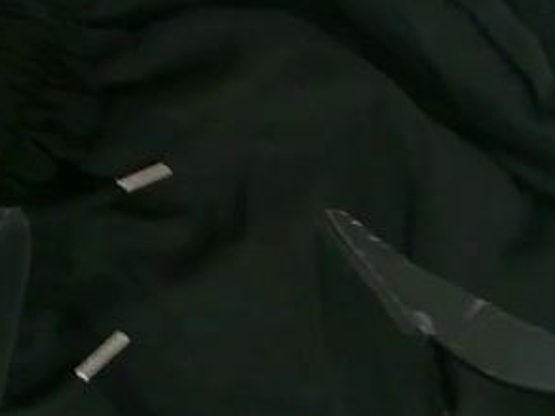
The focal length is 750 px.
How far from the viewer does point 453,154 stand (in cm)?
25.3

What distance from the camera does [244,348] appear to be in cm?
24.3

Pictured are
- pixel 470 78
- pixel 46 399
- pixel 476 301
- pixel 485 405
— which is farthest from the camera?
pixel 470 78

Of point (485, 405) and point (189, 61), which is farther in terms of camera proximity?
point (189, 61)

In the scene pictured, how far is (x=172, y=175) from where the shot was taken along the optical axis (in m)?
0.222

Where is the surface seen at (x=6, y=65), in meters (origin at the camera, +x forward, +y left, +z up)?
(0.192, 0.073, 0.038)

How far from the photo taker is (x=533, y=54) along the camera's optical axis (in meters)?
0.253

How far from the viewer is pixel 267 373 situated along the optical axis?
0.818 feet

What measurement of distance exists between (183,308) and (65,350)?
0.038 metres

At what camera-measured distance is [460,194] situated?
0.258m

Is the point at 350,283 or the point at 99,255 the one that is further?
the point at 99,255

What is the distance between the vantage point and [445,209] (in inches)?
10.09

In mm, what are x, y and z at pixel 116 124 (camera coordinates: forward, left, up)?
(214, 47, 25)

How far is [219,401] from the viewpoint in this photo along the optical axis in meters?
0.246

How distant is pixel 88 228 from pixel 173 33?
0.062m

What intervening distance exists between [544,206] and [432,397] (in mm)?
216

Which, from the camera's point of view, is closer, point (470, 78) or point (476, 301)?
point (476, 301)

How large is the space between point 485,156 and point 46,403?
164 millimetres

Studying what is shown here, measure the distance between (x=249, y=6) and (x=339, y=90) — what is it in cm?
3.8

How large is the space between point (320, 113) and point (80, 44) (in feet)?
0.248

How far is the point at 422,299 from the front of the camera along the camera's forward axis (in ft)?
0.326

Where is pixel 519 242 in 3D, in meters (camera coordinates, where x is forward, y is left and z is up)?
(0.279, -0.087, -0.012)

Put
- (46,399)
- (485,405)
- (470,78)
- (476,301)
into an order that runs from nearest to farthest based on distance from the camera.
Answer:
(485,405) < (476,301) < (46,399) < (470,78)
